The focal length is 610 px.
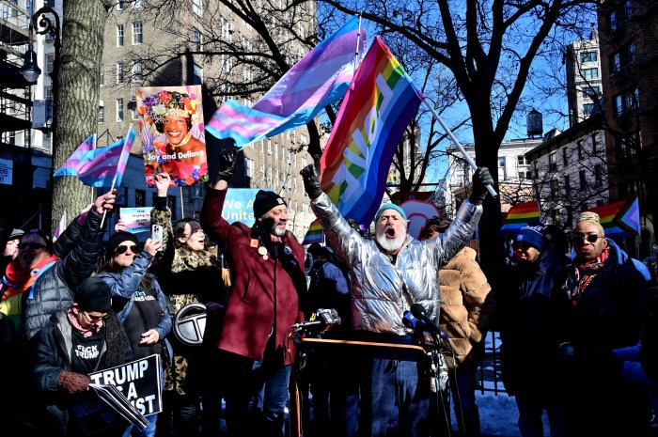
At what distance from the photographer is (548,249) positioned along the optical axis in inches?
201

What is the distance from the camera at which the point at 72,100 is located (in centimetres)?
777

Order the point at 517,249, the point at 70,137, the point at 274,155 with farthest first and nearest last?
the point at 274,155
the point at 70,137
the point at 517,249

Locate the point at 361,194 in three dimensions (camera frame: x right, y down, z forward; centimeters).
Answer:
(29, -22, 547)

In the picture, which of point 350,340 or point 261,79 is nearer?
point 350,340

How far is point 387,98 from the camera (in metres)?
5.52

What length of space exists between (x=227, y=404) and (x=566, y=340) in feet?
8.83

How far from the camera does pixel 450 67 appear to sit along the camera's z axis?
460 inches

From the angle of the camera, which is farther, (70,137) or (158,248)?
(70,137)

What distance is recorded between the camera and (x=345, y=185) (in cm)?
564

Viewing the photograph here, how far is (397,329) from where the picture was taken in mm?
4242

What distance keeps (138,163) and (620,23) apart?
2895cm

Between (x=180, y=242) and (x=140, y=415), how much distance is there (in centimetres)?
214

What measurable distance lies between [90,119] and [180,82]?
34.5 metres

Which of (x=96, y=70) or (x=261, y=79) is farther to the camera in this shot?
(x=261, y=79)

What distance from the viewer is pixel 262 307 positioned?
4.64 meters

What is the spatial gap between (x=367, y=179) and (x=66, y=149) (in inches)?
170

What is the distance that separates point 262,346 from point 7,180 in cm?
2536

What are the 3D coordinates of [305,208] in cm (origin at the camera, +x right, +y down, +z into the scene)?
(-285, -123, 7244)

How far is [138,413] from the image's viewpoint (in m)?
3.76

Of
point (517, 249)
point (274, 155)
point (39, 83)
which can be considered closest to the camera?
point (517, 249)

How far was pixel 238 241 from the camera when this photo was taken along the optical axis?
4.73m

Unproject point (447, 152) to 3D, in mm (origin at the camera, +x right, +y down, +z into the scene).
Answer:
(4675, -2587, 23922)
